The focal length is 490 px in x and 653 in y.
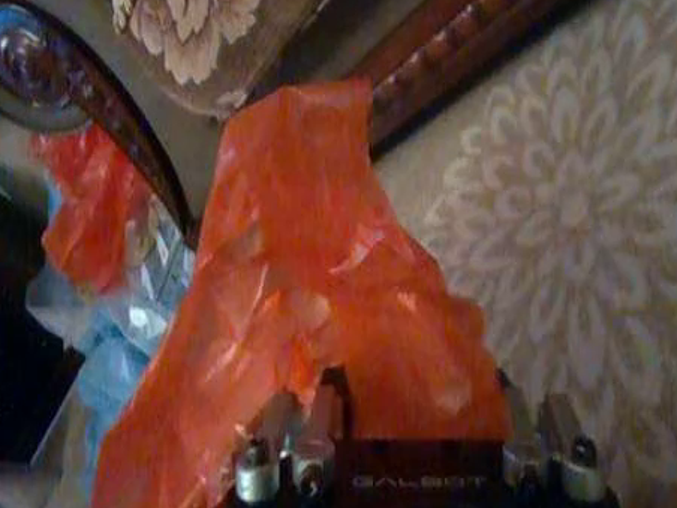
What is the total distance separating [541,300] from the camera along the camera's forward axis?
0.486 metres

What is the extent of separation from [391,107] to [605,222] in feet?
0.973

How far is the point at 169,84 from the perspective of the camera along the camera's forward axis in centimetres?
60.6

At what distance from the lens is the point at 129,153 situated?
80.5cm

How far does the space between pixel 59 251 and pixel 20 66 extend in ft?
1.114

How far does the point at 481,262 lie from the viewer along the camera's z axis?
569 mm

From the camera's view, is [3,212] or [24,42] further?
[3,212]

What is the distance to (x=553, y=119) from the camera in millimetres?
563

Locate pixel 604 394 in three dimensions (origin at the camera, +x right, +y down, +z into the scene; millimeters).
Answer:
(228, 91, 404)

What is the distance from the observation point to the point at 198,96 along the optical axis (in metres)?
0.604

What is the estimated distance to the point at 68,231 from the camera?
99.2 cm

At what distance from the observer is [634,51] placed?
508 millimetres

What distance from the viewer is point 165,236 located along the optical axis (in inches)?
39.80

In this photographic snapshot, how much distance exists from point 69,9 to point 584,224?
670 mm

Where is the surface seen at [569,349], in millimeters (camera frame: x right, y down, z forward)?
(217, 68, 444)

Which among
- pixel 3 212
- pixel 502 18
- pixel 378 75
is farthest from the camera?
pixel 3 212

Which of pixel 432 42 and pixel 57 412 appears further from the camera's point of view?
pixel 57 412

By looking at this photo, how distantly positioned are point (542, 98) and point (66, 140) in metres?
0.967

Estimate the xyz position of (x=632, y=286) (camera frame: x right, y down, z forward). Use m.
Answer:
(0.263, 0.022, 0.417)

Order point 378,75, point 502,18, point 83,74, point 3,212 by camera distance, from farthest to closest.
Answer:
point 3,212 > point 83,74 > point 378,75 > point 502,18

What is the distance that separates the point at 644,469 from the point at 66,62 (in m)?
0.779

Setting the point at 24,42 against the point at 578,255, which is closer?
the point at 578,255

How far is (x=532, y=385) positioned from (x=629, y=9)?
0.352m
